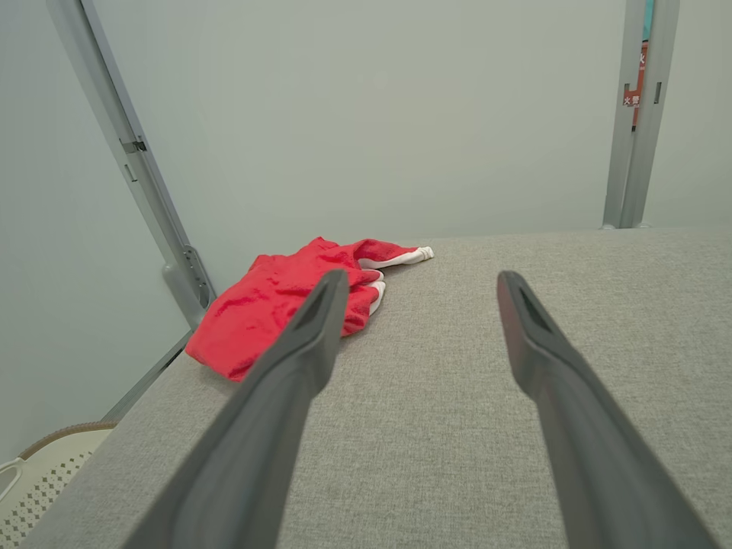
Q1. How much is the distance from the white perforated basket at (6,487) to the surface at (374,313) in cm? Format: JSON
A1. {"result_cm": 63.3}

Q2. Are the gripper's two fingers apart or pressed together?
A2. Apart

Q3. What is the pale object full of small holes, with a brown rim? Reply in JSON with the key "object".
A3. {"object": "basket"}

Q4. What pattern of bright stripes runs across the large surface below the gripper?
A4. No stripes; it's plain grey.

Q5. Tell me the distance between the camera and the white perforated basket at (6,487). (Unit: cm) Format: JSON
A5. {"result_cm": 57.5}

Q6. How far away from the viewer does the surface at (188,28) sit in cm? Format: JSON
A6. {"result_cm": 72.1}

Q7. Give me the depth of the surface at (692,364). (Unit: cm) Format: JSON
A7. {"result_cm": 22.9}

